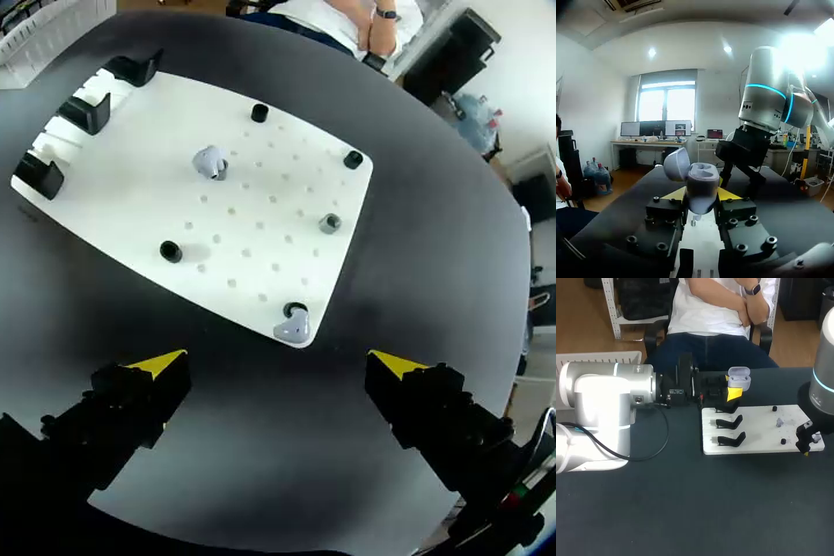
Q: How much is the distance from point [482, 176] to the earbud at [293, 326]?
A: The actual distance between point [482, 176] and the earbud at [293, 326] is close to 35.4 cm.
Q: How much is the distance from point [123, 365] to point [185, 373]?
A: The actual distance between point [123, 365] and point [185, 373] is close to 7.1 cm.
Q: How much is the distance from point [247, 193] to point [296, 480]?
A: The actual distance between point [247, 193] and point [296, 480] is close to 21.2 cm.
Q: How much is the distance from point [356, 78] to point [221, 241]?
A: The actual distance between point [356, 78] and point [221, 241] is close to 24.7 cm.
